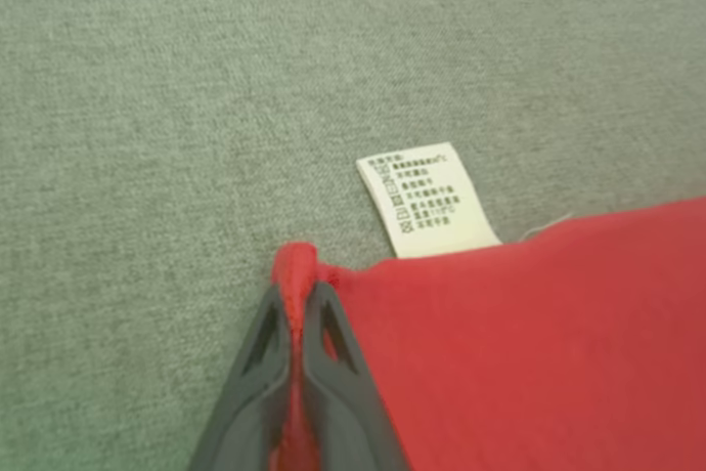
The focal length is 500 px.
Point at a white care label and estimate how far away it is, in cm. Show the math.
Position in the image: (428, 199)
Edge pixels: (404, 149), (449, 252)
Span in the image = sqrt((449 - 404)^2 + (252 - 149)^2) = 112 px
Real span: about 2.8 cm
Distance = focal length * real span / span in the image = 500 * 2.8 / 112 = 12.5 cm
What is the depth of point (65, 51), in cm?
12.2
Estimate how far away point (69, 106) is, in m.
0.114
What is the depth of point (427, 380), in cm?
9.7
